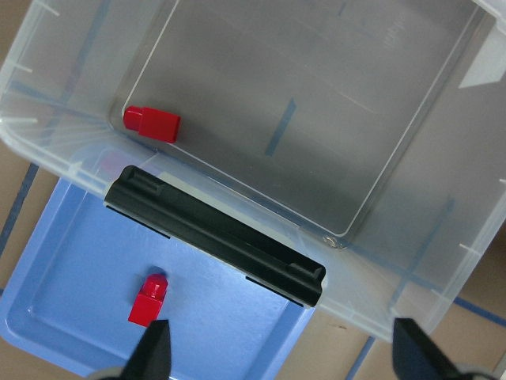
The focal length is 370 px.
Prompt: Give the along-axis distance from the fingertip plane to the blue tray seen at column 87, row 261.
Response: 280 millimetres

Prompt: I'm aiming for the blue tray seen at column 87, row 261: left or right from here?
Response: left

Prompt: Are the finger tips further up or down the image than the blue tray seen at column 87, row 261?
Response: down

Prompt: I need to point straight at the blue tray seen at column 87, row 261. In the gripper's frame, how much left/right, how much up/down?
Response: left: 216 millimetres, down: 57 millimetres

